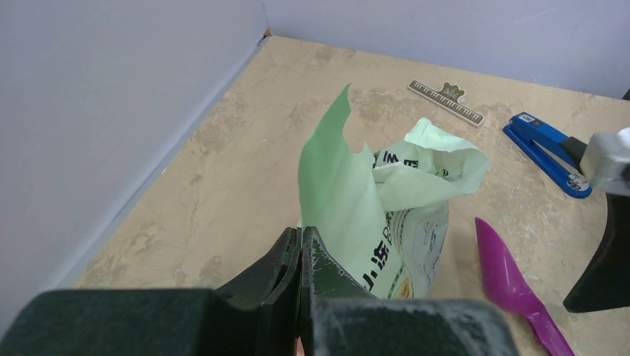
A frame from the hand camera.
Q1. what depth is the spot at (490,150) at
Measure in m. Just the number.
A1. 0.512

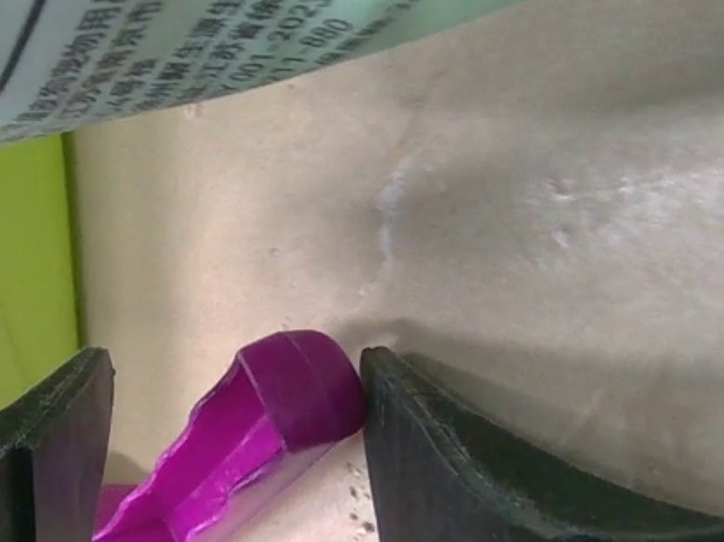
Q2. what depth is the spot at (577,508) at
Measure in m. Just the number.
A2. 0.076

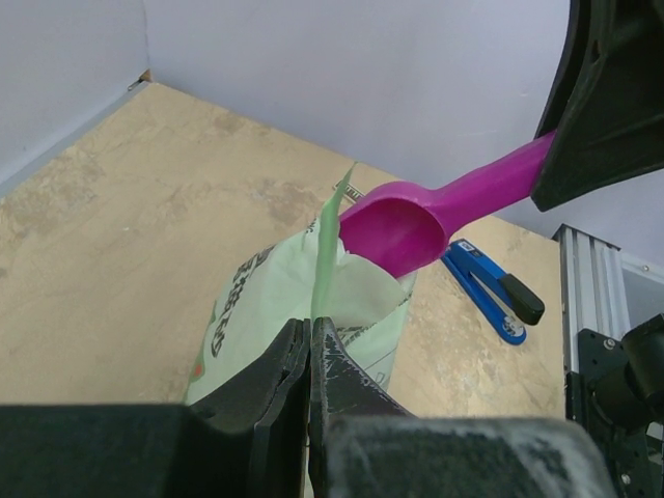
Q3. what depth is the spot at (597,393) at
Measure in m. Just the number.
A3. 0.502

